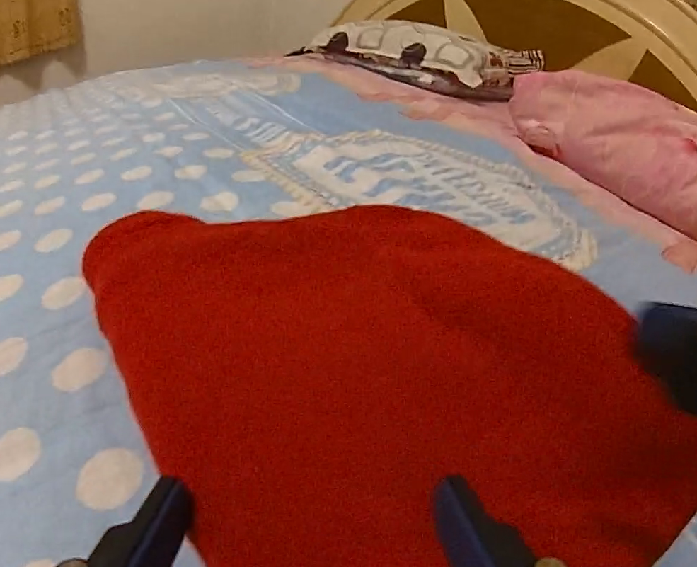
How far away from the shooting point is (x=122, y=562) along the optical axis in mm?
63

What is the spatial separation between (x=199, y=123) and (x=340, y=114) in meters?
0.21

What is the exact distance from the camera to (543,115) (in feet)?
2.05

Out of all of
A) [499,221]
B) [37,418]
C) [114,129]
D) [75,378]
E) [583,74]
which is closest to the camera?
[37,418]

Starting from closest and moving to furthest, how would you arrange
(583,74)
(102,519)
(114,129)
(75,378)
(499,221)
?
(102,519) < (75,378) < (499,221) < (114,129) < (583,74)

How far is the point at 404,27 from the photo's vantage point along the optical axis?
1.03 m

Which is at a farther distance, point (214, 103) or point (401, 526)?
point (214, 103)

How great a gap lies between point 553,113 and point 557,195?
0.22m

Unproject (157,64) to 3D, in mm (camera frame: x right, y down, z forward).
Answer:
(-869, -1109, 1766)

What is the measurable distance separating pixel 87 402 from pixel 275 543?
13.7cm

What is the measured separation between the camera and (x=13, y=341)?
0.654 feet

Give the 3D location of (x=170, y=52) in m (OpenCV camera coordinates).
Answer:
(-0.807, -1.174, 1.772)

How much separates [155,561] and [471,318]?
0.14m

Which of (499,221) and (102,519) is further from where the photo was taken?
(499,221)

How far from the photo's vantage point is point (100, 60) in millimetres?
1580

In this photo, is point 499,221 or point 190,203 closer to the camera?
point 190,203

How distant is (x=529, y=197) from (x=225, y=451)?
0.46 metres

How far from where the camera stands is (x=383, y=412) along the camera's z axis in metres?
0.14

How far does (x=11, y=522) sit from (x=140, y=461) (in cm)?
6.8

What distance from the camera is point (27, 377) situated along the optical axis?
0.597 feet

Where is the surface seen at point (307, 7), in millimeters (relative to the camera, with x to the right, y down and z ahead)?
(-151, -1313, 1729)

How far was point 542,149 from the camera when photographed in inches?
25.47

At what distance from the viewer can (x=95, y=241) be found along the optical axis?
215 mm
